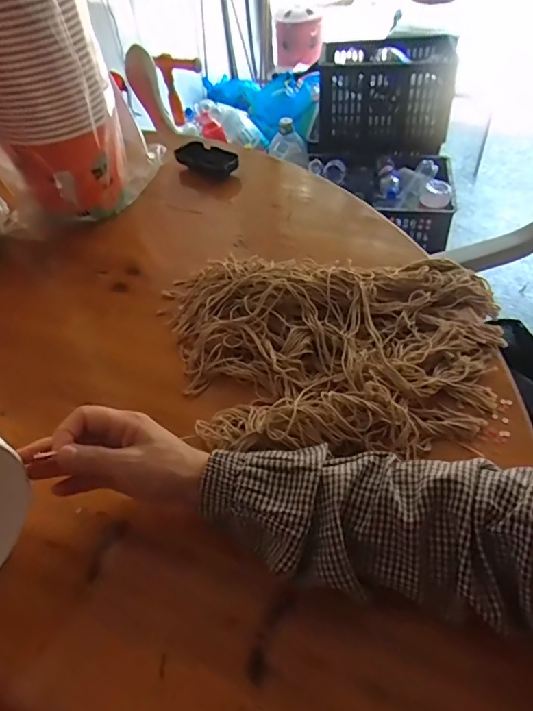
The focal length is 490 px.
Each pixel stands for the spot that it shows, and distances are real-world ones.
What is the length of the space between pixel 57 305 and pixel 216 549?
1.289 ft

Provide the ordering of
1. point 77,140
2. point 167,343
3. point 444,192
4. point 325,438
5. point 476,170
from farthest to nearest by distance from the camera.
point 476,170 > point 444,192 > point 77,140 > point 167,343 > point 325,438

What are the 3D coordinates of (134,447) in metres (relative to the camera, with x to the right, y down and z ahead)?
(-0.097, 0.067, 0.361)

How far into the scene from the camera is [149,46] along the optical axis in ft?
7.096

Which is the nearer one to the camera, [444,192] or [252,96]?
[444,192]

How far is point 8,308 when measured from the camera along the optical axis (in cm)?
63.1

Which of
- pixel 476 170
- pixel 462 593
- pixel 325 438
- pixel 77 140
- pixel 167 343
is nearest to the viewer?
pixel 462 593

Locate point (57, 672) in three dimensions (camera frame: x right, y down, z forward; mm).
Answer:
(-144, 217, 339)

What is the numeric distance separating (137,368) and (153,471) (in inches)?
7.52

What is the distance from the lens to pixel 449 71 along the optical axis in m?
1.552

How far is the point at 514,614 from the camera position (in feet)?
1.037

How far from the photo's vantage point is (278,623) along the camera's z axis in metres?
0.350

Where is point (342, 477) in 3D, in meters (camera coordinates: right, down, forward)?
(0.053, 0.085, 0.342)

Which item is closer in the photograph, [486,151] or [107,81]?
[107,81]

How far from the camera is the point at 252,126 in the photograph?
82.19 inches

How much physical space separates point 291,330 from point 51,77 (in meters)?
0.388

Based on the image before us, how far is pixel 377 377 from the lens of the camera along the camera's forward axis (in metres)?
0.461

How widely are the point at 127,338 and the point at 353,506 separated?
332 mm

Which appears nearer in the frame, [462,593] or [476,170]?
[462,593]

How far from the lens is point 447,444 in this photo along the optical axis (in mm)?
433

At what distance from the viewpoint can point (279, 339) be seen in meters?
0.512

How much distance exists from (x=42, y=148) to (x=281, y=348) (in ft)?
1.266

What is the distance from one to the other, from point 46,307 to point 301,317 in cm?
33.3
